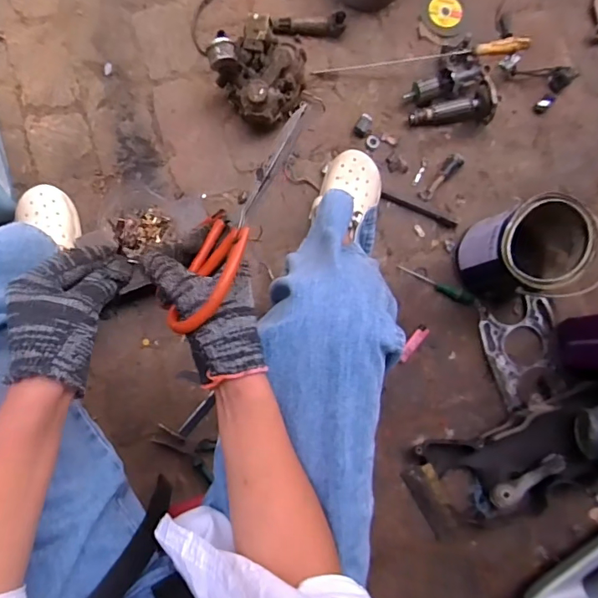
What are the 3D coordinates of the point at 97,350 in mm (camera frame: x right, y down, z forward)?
(-354, 90, 783)

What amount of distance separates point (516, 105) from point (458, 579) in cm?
86.1

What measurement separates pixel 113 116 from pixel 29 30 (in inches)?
8.76

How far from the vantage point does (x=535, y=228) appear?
89.6 cm

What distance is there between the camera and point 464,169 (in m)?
0.91

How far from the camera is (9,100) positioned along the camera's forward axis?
81.7 centimetres

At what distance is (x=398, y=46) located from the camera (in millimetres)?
909

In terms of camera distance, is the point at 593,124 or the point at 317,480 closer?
the point at 317,480

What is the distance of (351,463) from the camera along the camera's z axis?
410mm

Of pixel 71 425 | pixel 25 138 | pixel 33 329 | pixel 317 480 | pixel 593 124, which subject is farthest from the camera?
pixel 593 124

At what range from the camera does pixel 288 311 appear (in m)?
0.42

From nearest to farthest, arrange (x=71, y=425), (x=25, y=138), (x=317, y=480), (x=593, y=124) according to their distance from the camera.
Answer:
(x=317, y=480) → (x=71, y=425) → (x=25, y=138) → (x=593, y=124)

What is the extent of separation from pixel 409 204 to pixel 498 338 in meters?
0.29

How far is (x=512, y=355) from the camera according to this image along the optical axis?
34.53 inches

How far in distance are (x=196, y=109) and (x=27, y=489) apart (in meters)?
0.72

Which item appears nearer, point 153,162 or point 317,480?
point 317,480

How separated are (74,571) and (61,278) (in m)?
0.28

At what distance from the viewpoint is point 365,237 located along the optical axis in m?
0.69

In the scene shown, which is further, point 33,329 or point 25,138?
point 25,138

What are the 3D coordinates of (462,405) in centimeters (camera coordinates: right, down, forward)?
(28.6, 19.0, 85.1)

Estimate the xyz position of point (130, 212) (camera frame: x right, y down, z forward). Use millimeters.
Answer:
(-298, -151, 804)

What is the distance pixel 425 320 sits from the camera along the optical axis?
2.856 ft

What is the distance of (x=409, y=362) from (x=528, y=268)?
278 mm
